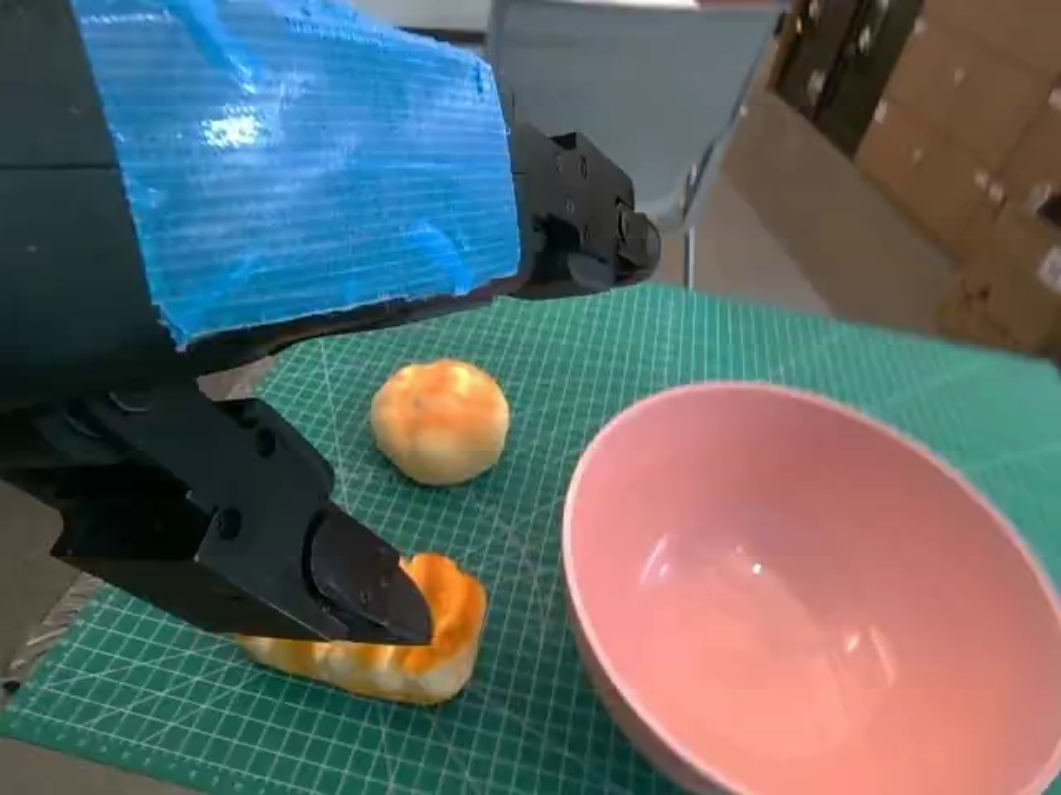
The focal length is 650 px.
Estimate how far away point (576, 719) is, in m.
0.29
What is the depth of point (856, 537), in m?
0.33
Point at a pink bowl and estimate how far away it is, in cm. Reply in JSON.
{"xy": [808, 613], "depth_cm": 32.7}
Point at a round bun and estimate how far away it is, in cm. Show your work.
Position in the image: (440, 413)
Opposite edges: (374, 433), (508, 412)
Span in pixels = sqrt((508 - 374)^2 + (433 - 412)^2) = 136 px
Physical span ≈ 7.5 cm
Distance from the camera = focal length * physical span / span in pixels = 650 * 7.5 / 136 = 35.8 cm
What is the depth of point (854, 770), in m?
0.26
